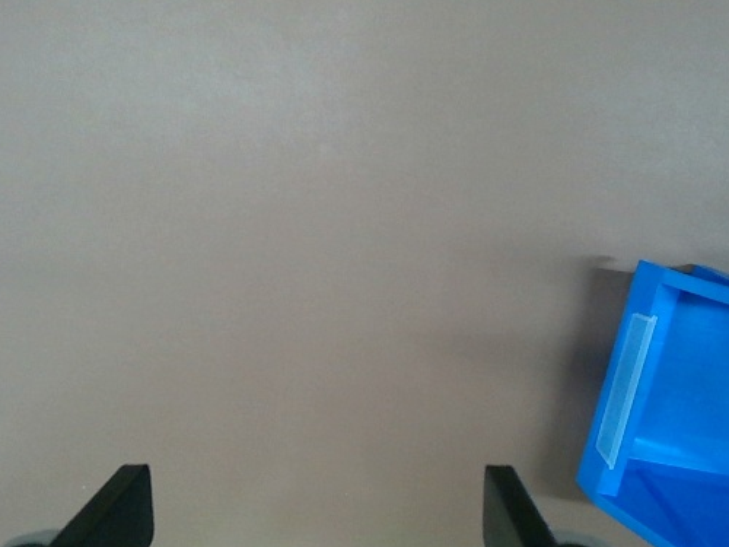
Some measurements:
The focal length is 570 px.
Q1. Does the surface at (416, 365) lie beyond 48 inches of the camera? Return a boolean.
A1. false

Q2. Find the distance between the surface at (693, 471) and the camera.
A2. 23.9 inches

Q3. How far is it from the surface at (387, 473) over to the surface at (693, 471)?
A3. 13.1 inches

